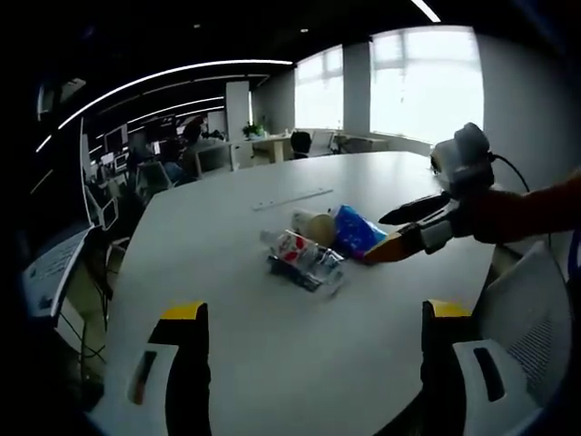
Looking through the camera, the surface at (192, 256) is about 0.371 meters away.
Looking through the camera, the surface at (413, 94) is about 1.886 meters away.
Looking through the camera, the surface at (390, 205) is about 0.584 meters away.
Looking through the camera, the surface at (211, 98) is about 4.519 meters away.
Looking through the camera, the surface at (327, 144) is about 2.679 meters away.
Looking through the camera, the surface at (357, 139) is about 2.603 meters away.
